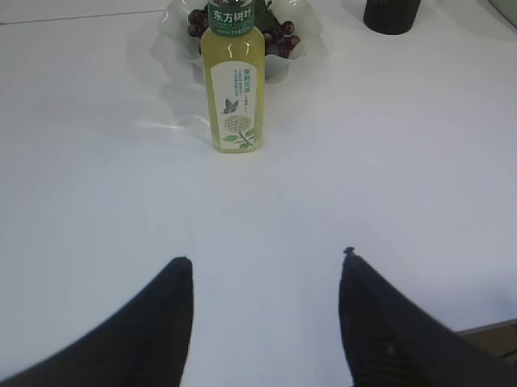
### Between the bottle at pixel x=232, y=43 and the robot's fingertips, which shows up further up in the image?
the bottle at pixel x=232, y=43

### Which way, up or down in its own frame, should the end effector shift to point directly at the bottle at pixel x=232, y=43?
up

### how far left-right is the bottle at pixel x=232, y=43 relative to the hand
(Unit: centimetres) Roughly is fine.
left: 3 centimetres

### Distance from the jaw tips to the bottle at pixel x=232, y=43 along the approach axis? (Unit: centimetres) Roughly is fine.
28 centimetres

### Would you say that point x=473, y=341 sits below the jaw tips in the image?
yes

